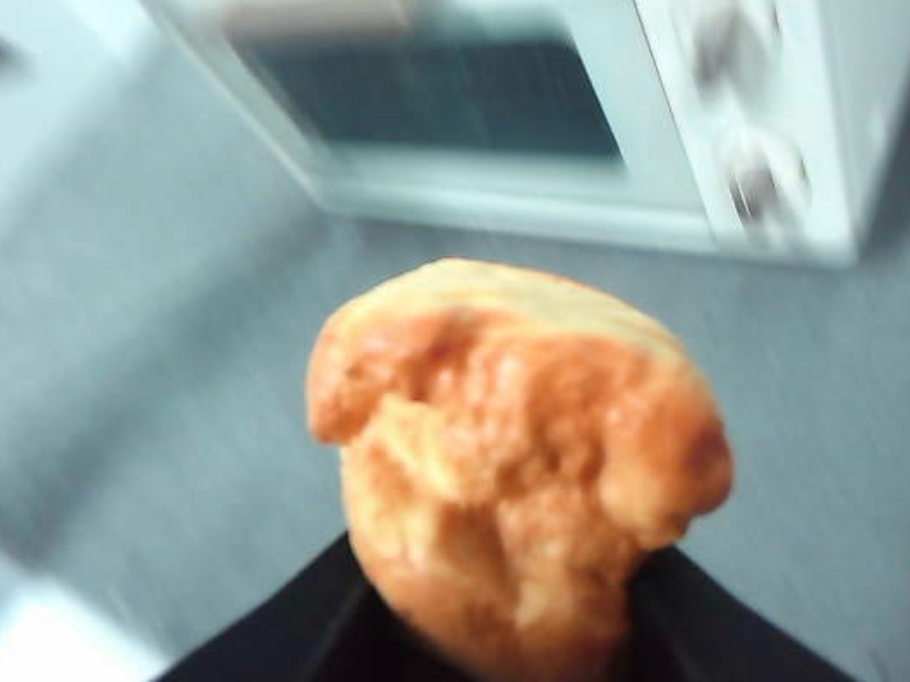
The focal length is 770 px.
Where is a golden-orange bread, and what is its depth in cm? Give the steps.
Location: (519, 452)
Opposite edges: (315, 344), (647, 552)
Size in pixels = √((647 − 315)² + (552 − 344)²) = 392 px
Actual size ≈ 4.4 cm
Distance = focal length × actual size / size in pixels = 770 × 4.4 / 392 = 8.6 cm
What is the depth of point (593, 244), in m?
0.45
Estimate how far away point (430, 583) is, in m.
0.08
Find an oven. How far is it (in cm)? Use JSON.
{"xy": [622, 67], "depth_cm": 31.3}
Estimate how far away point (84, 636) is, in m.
0.46
